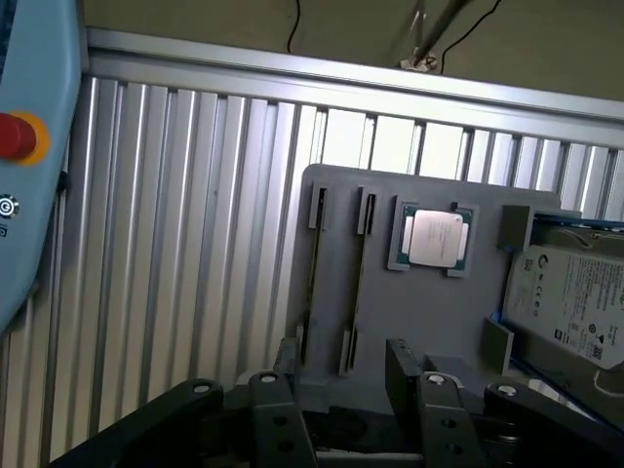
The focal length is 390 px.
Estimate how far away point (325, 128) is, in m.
0.310
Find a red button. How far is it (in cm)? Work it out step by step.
Position in the image: (18, 136)
Edges: (18, 117), (18, 158)
Size in the image = 158 - 117 = 41 px
Physical size ~ 2.7 cm
Depth = focal length * physical size / size in the image = 390 * 2.7 / 41 = 25.7 cm
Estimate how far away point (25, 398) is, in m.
0.323
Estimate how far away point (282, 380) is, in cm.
10.3
